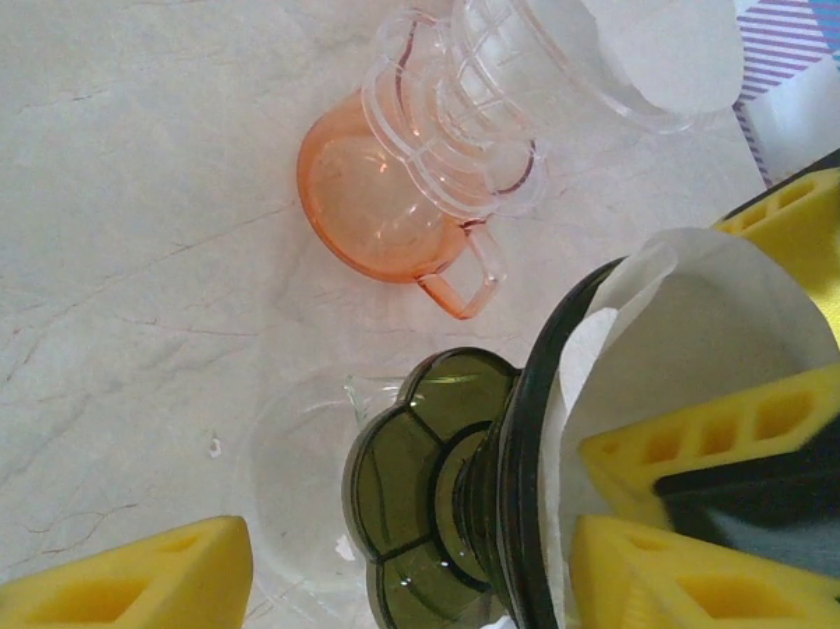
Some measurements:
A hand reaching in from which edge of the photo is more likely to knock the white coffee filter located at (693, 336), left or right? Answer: right
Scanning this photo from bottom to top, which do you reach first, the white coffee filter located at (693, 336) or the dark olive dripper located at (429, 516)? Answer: the dark olive dripper
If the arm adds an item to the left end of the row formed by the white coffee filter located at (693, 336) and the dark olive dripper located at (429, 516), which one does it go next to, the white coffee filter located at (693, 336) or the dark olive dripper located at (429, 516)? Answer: the dark olive dripper
